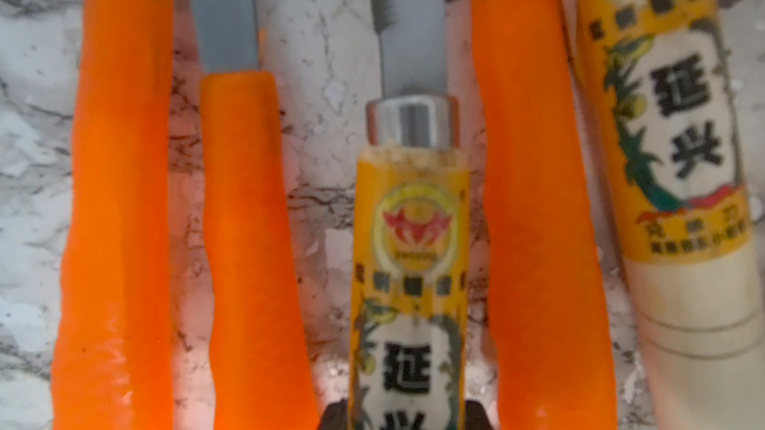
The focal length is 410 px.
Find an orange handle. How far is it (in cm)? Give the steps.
Position in the image: (549, 318)
Opposite edges: (484, 201), (585, 191)
Size in pixels = √((585 − 484)² + (201 − 191)²) = 101 px
Physical size ≈ 1.9 cm
Depth = focal length × physical size / size in pixels = 410 × 1.9 / 101 = 7.7 cm
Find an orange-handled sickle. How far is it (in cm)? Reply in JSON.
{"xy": [266, 403], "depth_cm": 9.7}
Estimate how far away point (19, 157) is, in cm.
9.8
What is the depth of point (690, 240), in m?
0.075
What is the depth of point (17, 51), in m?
0.092
